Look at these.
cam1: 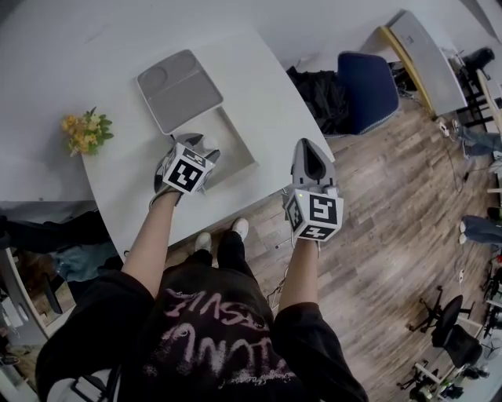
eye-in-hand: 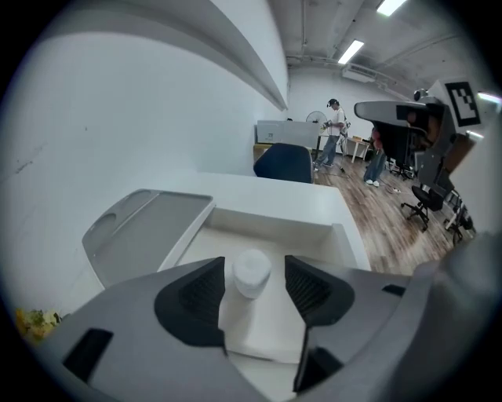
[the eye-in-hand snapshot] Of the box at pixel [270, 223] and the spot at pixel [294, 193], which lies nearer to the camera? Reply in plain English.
Looking at the box at pixel [270, 223] and the spot at pixel [294, 193], the camera sits closer to the box at pixel [270, 223].
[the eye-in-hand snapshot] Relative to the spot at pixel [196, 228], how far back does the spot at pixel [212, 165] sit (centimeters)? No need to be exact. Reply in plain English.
Relative to the camera, the spot at pixel [212, 165] is deeper than the spot at pixel [196, 228] by 49 centimetres.
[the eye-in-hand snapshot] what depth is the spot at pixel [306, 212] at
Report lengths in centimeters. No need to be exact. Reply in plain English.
Along the camera's viewing axis, the spot at pixel [306, 212] is 28 centimetres out.
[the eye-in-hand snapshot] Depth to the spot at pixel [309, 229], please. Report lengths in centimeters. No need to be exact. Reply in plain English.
The estimated depth of the spot at pixel [309, 229] from the camera is 18 centimetres.
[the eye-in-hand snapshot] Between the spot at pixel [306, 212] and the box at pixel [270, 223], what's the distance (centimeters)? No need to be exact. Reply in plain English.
The straight-line distance between the spot at pixel [306, 212] and the box at pixel [270, 223] is 14 centimetres.
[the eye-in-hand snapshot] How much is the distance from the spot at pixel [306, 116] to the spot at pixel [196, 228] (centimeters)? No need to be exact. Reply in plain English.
The distance of the spot at pixel [306, 116] from the spot at pixel [196, 228] is about 474 centimetres.
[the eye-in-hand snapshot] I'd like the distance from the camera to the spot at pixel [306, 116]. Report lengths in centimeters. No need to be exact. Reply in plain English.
The distance between the lens and the spot at pixel [306, 116] is 335 centimetres.
